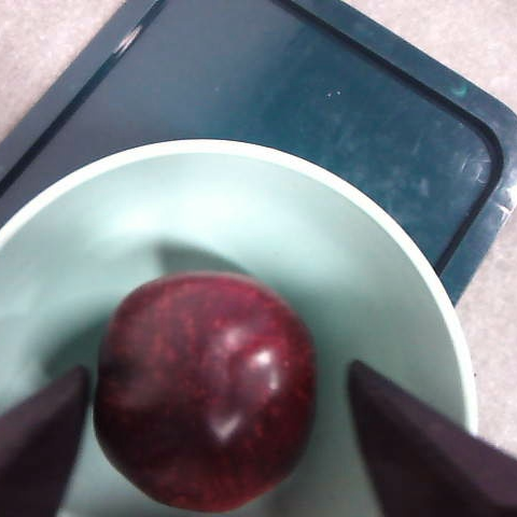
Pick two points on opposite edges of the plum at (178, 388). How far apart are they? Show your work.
Real span ≈ 5.1 cm
Opposite edges: (97, 380), (313, 402)
Span in pixels = sqrt((313 - 97)^2 + (402 - 380)^2) = 217 px
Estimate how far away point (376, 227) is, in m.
0.12
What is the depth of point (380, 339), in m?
0.13
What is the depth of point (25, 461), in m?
0.09
